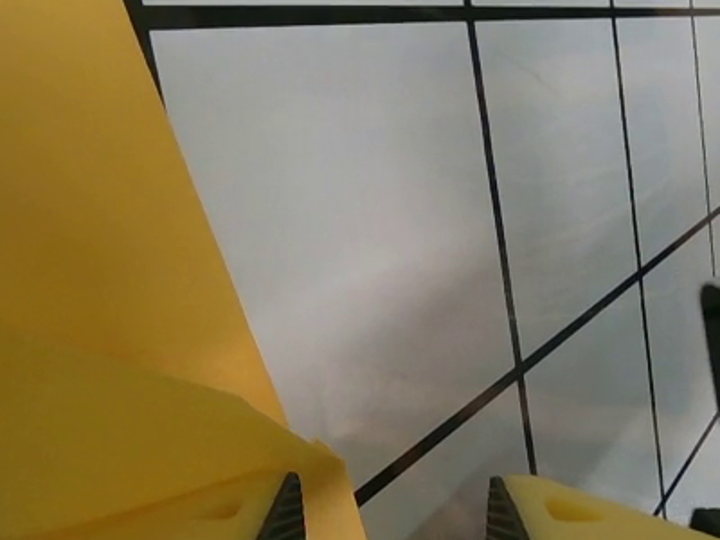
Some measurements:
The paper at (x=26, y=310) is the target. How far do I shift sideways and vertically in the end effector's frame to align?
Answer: It's 2.0 inches to the left and 0.8 inches up.
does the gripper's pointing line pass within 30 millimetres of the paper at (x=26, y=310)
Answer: nope
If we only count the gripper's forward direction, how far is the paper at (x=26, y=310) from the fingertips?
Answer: Still 0.6 inches.
